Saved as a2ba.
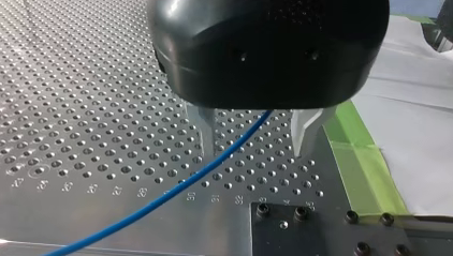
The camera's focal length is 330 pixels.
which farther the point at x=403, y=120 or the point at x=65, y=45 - The point at x=65, y=45.
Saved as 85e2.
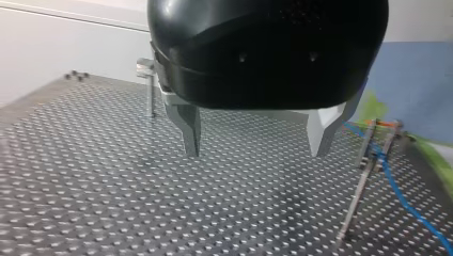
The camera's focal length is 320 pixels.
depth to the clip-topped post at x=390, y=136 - 35.5cm.
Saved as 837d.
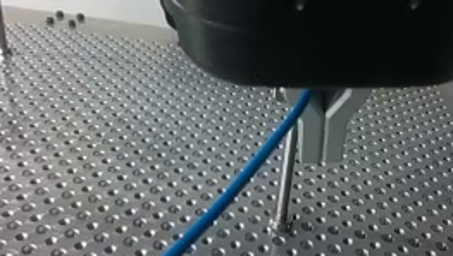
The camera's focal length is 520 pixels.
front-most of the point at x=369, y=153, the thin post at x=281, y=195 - The thin post at x=281, y=195.
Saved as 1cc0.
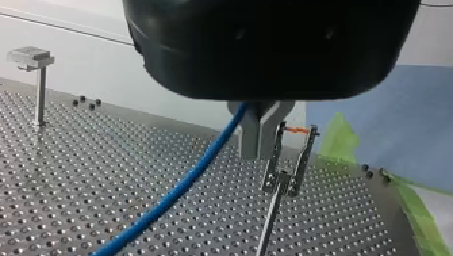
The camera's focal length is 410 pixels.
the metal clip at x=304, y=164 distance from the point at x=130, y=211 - 21.9cm.
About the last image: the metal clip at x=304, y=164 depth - 33.5cm.
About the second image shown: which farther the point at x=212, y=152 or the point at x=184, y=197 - The point at x=212, y=152.
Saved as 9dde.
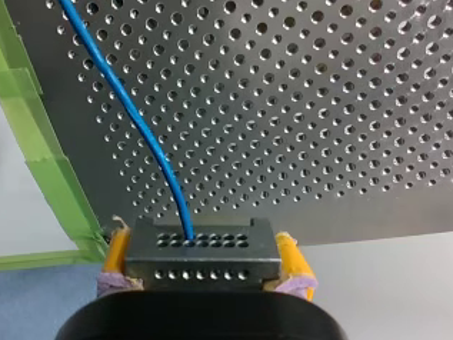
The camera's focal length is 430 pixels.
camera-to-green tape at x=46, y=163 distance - 40.7cm.
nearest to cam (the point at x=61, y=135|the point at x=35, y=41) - The point at x=35, y=41.
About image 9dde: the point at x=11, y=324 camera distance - 61.1cm.
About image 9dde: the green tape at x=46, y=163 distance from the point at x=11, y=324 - 34.1cm.
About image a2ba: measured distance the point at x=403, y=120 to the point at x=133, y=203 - 32.7cm.
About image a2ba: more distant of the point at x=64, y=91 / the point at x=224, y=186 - The point at x=64, y=91.
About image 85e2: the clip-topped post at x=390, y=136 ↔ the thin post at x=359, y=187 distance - 7.2cm.
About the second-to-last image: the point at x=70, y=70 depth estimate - 124.0cm.
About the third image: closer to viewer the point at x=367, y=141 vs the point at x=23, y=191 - The point at x=23, y=191.
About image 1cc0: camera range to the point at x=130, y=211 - 45.6cm.
